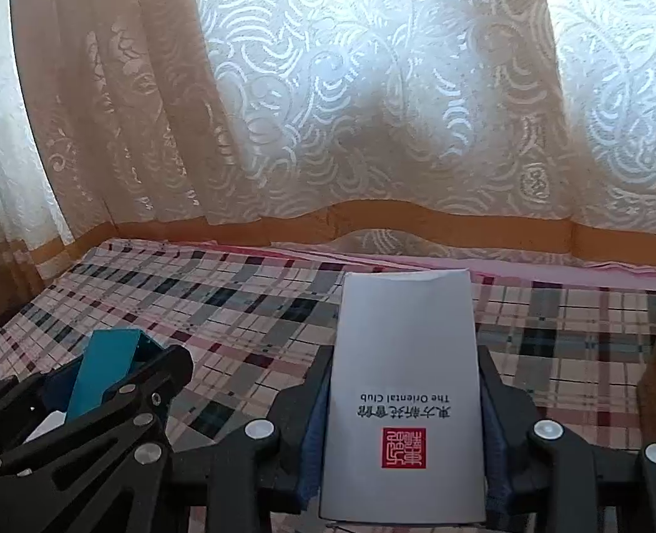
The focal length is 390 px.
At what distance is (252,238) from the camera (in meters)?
0.39

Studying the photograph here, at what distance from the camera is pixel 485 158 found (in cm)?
24.1

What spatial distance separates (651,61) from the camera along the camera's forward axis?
141mm

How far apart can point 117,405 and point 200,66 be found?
28.2cm

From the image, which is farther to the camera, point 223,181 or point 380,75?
point 223,181

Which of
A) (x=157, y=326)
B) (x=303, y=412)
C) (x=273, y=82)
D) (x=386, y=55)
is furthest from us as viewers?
(x=157, y=326)

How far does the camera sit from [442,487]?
7.8 centimetres

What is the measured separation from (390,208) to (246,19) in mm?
204

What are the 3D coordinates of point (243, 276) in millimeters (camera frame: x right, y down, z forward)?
(-79, 9, 351)

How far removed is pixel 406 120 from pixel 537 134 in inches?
3.96

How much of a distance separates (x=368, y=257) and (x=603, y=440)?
231 millimetres

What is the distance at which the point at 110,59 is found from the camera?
34.9 cm

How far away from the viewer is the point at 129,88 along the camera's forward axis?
1.182 feet

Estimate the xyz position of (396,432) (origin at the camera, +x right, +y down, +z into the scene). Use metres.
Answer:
(0.016, 0.042, 0.089)

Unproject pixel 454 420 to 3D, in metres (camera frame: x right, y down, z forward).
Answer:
(0.030, 0.039, 0.088)

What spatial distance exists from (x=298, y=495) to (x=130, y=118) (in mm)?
444

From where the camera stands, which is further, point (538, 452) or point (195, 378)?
point (195, 378)

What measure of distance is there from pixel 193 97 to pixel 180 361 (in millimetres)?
254

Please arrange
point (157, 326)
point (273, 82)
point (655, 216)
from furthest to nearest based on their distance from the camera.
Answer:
point (157, 326), point (273, 82), point (655, 216)

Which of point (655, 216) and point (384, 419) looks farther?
point (655, 216)

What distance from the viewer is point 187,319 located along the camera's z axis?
310mm

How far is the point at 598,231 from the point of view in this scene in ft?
0.76

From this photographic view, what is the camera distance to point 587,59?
6.73 inches
